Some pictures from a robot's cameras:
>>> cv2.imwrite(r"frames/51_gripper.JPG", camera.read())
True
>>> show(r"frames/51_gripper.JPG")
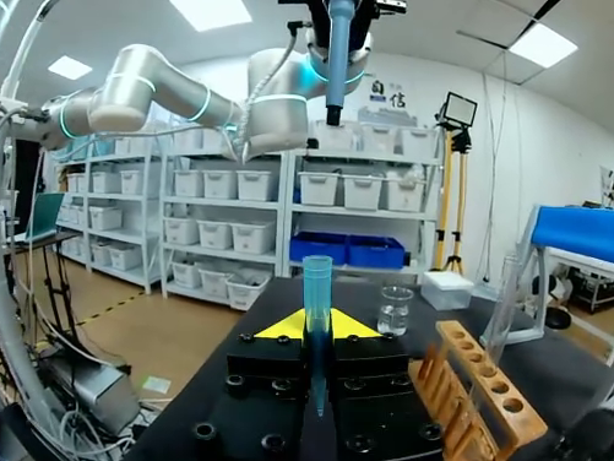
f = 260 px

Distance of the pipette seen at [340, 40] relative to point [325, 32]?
Looks like 0.17 metres.
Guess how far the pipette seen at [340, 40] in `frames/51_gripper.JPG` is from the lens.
Looks like 0.12 metres.
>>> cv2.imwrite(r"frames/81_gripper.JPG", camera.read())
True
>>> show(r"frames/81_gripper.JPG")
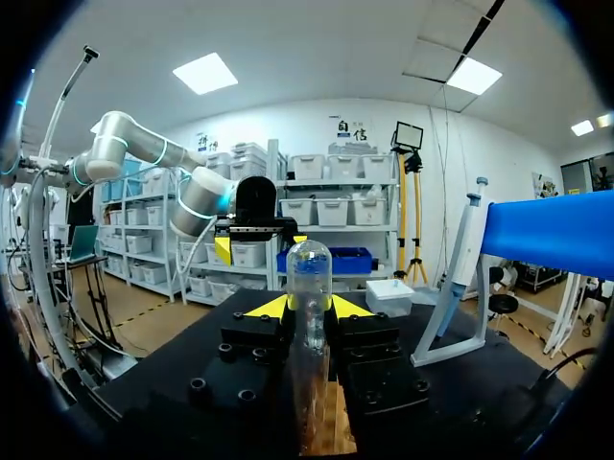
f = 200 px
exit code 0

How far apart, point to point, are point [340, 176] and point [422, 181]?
Straight line: 1.16 metres.
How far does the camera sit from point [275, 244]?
Roughly 1.85 metres from the viewpoint.
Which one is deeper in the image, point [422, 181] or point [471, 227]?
Point [422, 181] sits farther back.
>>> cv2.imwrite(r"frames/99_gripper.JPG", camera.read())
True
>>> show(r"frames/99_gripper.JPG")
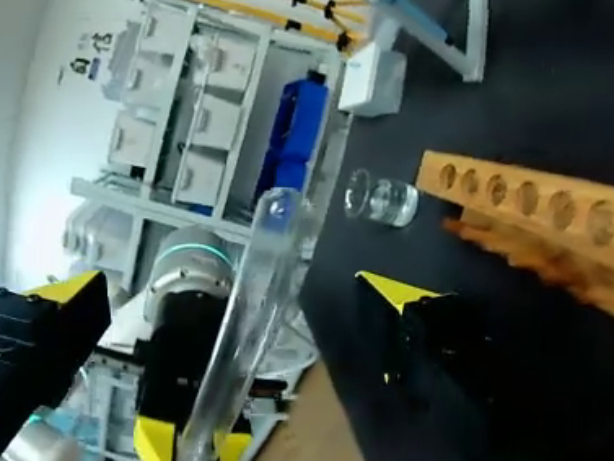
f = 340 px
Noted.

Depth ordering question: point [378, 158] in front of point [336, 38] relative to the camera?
Yes
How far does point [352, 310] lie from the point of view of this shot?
Maybe 0.55 metres.
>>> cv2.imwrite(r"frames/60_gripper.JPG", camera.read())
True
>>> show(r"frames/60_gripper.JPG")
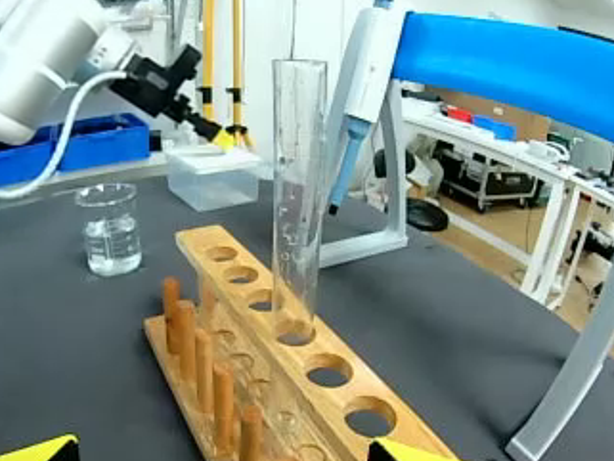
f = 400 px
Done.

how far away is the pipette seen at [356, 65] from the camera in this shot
The depth is 0.32 metres.
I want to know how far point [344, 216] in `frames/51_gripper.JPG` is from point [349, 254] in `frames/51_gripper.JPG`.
Approximately 0.65 metres.
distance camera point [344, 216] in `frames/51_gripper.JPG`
Roughly 2.41 metres from the viewpoint.
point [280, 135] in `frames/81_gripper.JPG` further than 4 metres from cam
No
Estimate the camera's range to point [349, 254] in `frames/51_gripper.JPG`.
It's 1.83 metres away.
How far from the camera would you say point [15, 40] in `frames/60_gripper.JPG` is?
Somewhere near 0.27 metres.
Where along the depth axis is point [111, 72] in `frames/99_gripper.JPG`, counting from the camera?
Close to 1.90 metres.
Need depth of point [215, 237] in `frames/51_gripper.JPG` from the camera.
Point [215, 237] in `frames/51_gripper.JPG` sits about 2.05 metres away.
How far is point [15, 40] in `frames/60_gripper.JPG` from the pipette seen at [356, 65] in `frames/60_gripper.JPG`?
I'd say 0.30 metres.
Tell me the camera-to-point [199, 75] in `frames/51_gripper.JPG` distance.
Around 2.47 metres.
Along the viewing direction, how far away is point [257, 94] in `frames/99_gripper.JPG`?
The camera is 2.20 metres from point [257, 94] in `frames/99_gripper.JPG`.
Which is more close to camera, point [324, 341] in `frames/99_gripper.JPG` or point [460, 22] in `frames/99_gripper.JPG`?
Point [460, 22] in `frames/99_gripper.JPG` is closer to the camera.
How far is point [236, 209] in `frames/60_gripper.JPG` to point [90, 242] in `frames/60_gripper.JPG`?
0.23 metres
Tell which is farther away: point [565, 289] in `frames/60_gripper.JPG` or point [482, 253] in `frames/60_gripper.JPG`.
Point [482, 253] in `frames/60_gripper.JPG` is the farther one.
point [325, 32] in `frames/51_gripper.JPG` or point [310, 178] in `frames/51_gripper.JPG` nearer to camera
Point [325, 32] in `frames/51_gripper.JPG`.
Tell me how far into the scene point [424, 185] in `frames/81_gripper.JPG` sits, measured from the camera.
2.18 metres from the camera.
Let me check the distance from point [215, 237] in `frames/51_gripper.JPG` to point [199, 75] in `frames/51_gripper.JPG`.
That's roughly 1.99 metres.
